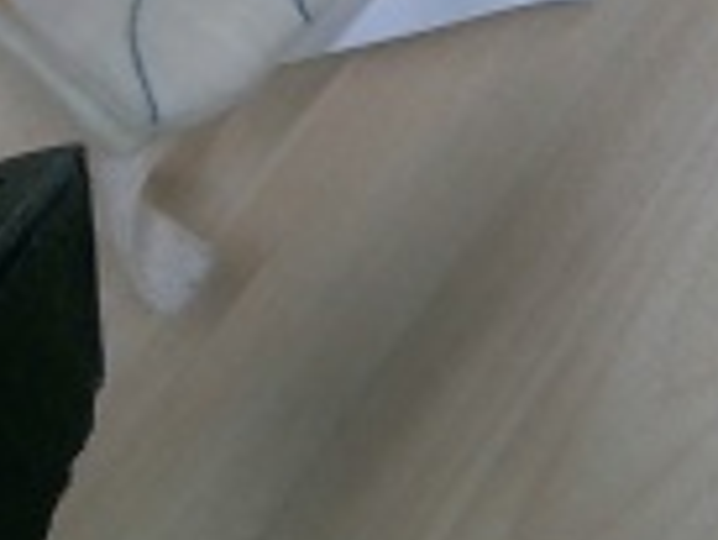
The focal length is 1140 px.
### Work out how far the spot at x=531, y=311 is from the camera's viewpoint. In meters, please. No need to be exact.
0.17 m.

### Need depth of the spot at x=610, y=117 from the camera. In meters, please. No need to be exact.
0.17 m.

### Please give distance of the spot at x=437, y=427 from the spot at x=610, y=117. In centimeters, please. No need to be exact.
5 cm.

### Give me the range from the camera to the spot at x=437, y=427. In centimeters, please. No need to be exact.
18 cm.

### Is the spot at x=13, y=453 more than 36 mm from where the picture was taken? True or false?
True.

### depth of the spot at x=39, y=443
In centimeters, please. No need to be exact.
9 cm.

